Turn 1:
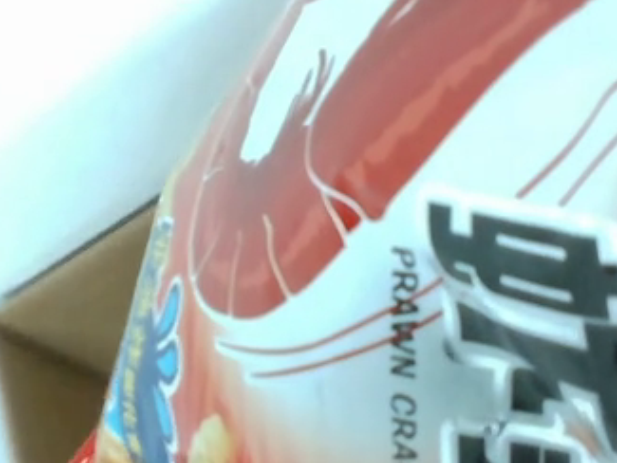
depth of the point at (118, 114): 358 mm
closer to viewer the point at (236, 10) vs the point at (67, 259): the point at (236, 10)
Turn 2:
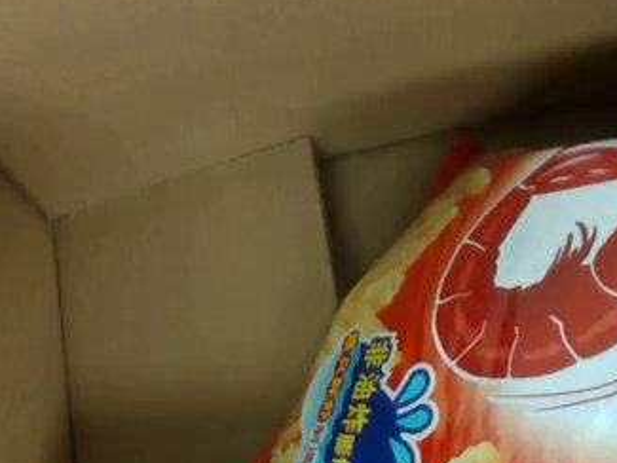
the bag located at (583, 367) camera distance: 251 mm
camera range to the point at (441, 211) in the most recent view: 321 mm
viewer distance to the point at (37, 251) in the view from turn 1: 395 mm
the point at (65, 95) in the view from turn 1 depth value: 346 mm
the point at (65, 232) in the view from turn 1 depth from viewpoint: 393 mm
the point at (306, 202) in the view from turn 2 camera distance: 379 mm
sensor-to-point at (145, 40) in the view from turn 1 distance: 340 mm
